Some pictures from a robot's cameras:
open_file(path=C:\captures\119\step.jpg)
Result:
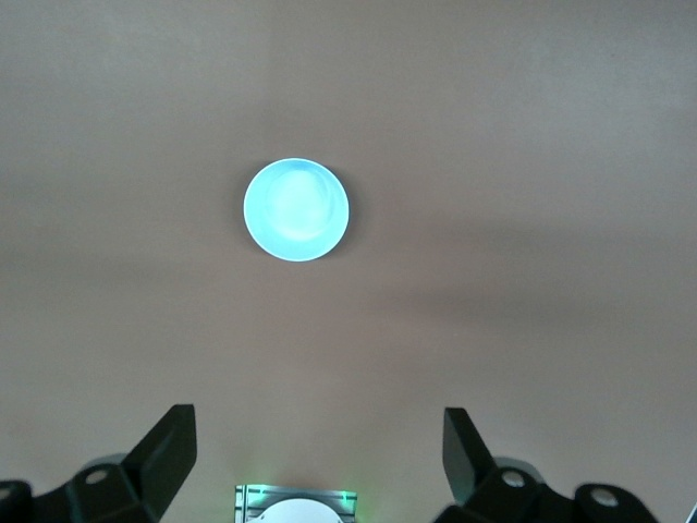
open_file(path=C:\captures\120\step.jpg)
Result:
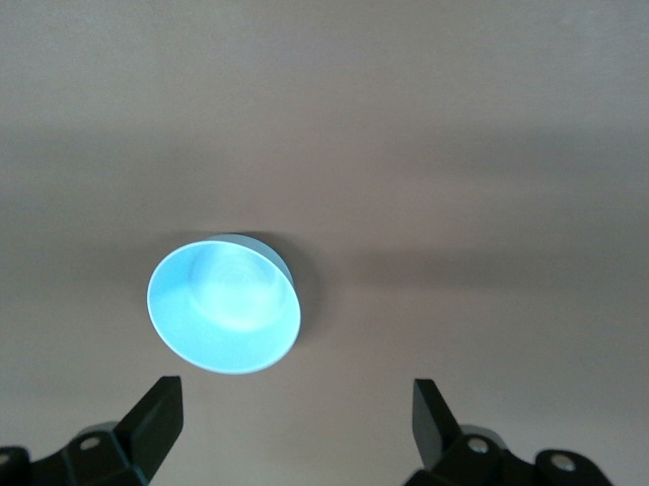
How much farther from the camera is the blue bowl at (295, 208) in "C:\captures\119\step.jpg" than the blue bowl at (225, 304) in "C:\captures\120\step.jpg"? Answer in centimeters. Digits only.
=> 17.4
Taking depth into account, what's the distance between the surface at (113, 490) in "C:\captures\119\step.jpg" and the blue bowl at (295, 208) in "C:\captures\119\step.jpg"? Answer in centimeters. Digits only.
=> 43.7
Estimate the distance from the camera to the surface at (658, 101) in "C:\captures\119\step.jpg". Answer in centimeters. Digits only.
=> 48.9
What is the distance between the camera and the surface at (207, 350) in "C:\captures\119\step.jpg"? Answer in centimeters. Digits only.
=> 58.2
